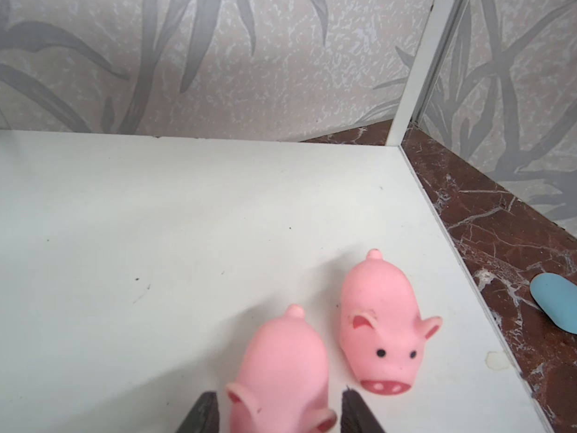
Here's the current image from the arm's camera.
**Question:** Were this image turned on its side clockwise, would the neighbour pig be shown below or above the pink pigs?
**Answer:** Below.

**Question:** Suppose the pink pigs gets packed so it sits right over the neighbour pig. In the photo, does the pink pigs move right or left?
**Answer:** Right.

